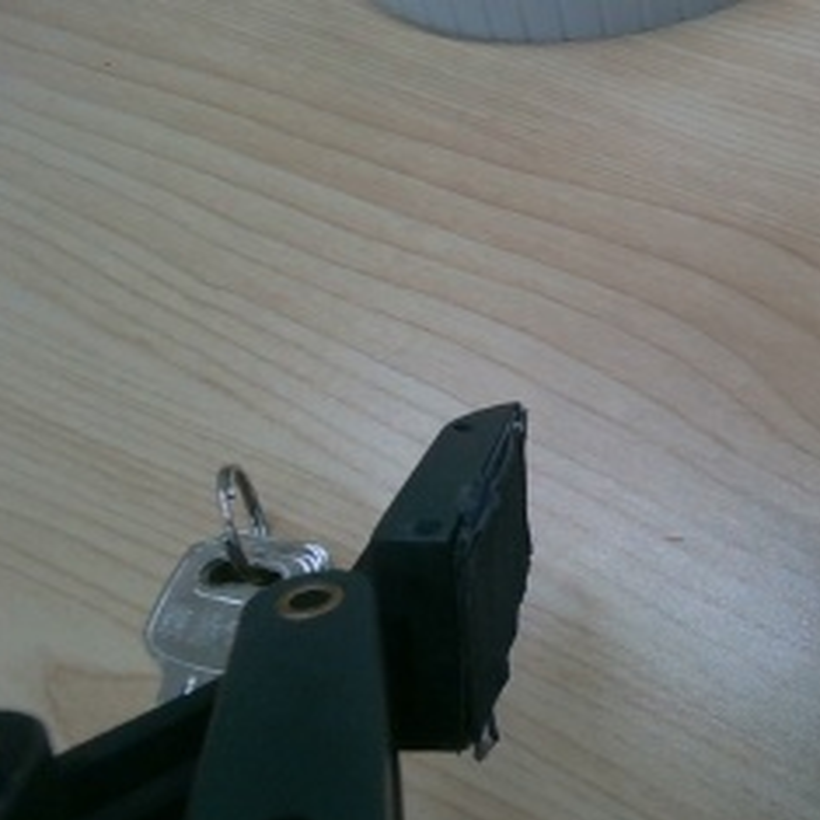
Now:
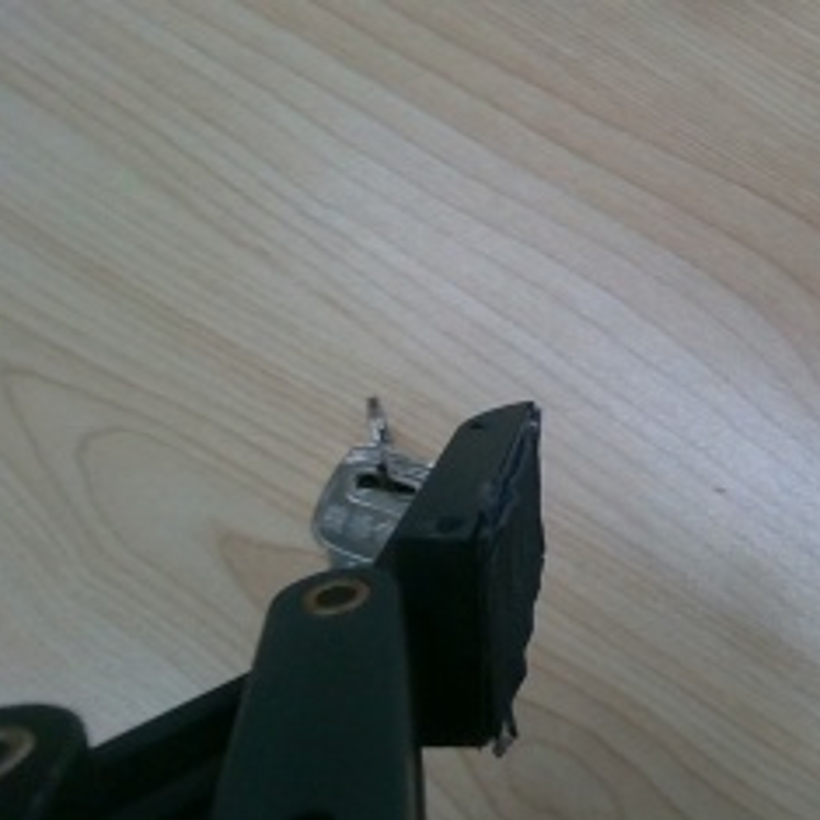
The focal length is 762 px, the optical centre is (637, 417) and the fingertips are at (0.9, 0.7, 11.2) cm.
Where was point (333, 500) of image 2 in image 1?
[174, 598]
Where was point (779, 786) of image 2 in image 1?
out of view
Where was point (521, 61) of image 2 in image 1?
[428, 128]
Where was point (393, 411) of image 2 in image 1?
[270, 493]
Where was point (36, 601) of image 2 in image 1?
out of view
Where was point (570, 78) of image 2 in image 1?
[479, 135]
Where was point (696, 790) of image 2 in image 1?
out of view
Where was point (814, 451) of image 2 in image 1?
[785, 476]
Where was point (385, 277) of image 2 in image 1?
[276, 350]
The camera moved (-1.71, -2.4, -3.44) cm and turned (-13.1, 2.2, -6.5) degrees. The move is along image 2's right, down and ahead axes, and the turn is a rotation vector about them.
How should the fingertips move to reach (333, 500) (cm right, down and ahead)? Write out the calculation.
In image 1: (174, 598)
Lens distortion: small
Corrected for the turn = (174, 598) rotated by (13.1, -2.2, 6.5) degrees = (135, 368)
Disparity in x = 135 - 333 = -198 px
Pixels from centre = 135 - 637 = -502 px
Depth = (focal length · move right - pixels from centre · move ahead) / disparity = (762 · (-1.71) - (-502) · (-3.44)) / (-198) = (-1303.02 - 1726.88) / (-198) = -3029.9 / (-198) = 15.3 cm
Right of the camera = (x - centre x) · depth / focal length = (333 - 637) · 15.3 / 762 = -6.1 cm
Down from the camera = (y - centre y) · depth / focal length = (500 - 417) · 15.3 / 762 = 1.7 cm
From the fingertips = (right, down, depth) - fingertips = (-6.1, 1.7, 15.3) - (0.9, 0.7, 11.2) = (-7.0, 1.0, 4.1) cm
Would closing now pinch that exact spot? no
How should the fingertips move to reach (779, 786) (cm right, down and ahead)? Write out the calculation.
In image 1: out of view, so can't triangulate
Estimated depth ≈ 14.5 cm
Right of the camera = (x - centre x) · depth / focal length = (779 - 637) · 14.5 / 762 = 2.7 cm
Down from the camera = (y - centre y) · depth / focal length = (786 - 417) · 14.5 / 762 = 7.0 cm
From the fingertips = (right, down, depth) - fingertips = (2.7, 7.0, 14.5) - (0.9, 0.7, 11.2) = (1.8, 6.3, 3.3) cm
Would closing now pinch that exact spot? no
